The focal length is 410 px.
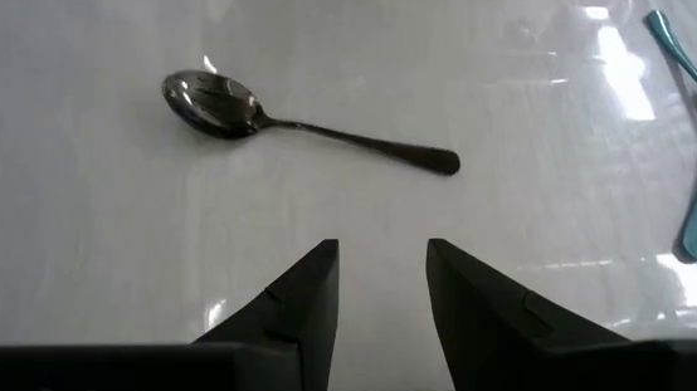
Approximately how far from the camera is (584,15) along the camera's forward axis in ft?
1.03

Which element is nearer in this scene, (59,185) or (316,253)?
(316,253)

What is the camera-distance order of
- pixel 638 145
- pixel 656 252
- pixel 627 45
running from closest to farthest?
pixel 656 252
pixel 638 145
pixel 627 45

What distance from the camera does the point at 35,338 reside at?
0.599 ft

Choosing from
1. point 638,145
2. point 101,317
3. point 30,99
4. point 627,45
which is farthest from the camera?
point 627,45

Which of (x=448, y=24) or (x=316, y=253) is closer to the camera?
(x=316, y=253)

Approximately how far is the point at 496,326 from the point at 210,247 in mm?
170

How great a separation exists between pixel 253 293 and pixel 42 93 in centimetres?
16.0

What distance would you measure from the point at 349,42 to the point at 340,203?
4.47 inches

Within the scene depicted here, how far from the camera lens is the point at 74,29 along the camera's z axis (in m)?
0.24

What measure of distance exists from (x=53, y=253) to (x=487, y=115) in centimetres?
25.5

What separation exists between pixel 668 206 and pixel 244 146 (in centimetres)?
27.2

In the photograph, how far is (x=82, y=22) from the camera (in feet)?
0.80

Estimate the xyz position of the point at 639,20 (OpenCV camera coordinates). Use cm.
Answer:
(23.7, -14.2, 32.4)

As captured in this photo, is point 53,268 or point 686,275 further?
point 686,275

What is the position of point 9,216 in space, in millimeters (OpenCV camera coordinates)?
(-164, 10, 199)

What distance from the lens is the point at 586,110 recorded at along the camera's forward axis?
28.0 centimetres

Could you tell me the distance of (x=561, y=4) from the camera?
0.32 meters

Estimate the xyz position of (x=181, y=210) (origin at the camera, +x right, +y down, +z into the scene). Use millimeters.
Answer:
(-86, 8, 213)

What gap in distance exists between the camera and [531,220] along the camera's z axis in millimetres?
242

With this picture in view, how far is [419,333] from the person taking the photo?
0.21 m

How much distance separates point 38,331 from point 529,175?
0.27 meters

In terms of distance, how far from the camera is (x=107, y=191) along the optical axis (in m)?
0.21
